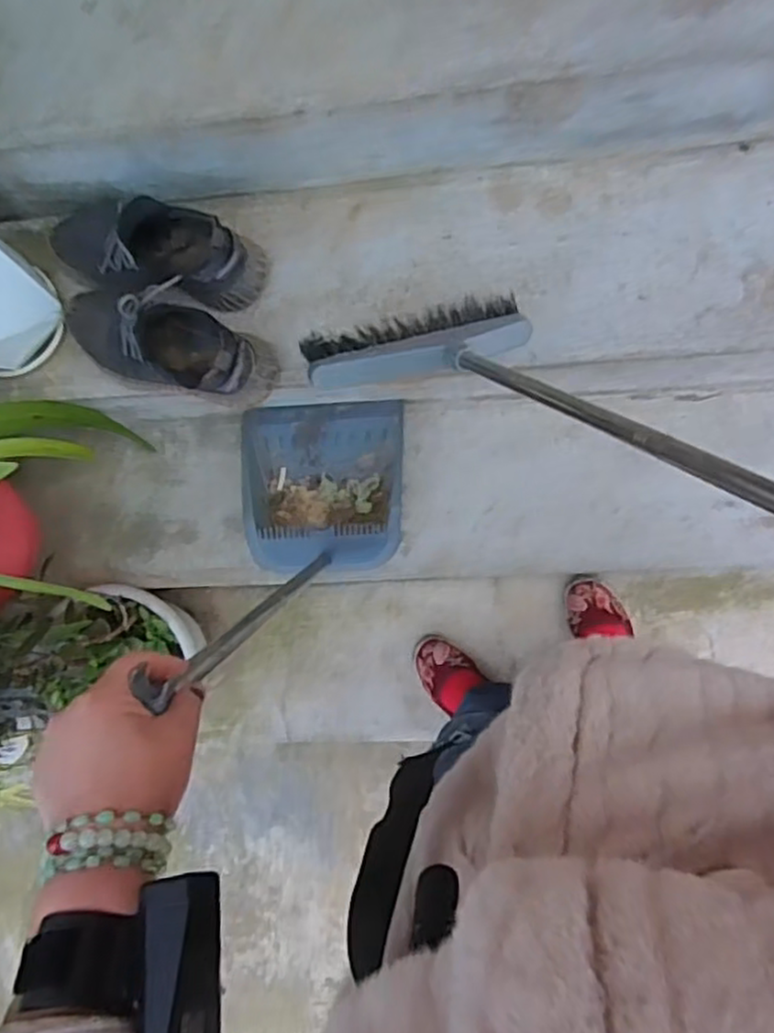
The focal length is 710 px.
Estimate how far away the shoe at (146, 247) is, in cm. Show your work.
Opposite edges: (53, 227), (268, 270)
Physical size across the view ≈ 26.3 cm
Size in the image = √((268 − 53)² + (270 − 227)²) = 219 px
Depth = focal length × physical size ÷ size in the image = 710 × 26.3 ÷ 219 = 85.3 cm
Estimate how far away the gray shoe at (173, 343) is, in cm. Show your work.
Opposite edges: (65, 313), (280, 368)
Physical size across the view ≈ 27.1 cm
Size in the image = √((280 − 65)² + (368 − 313)²) = 222 px
Depth = focal length × physical size ÷ size in the image = 710 × 27.1 ÷ 222 = 86.7 cm
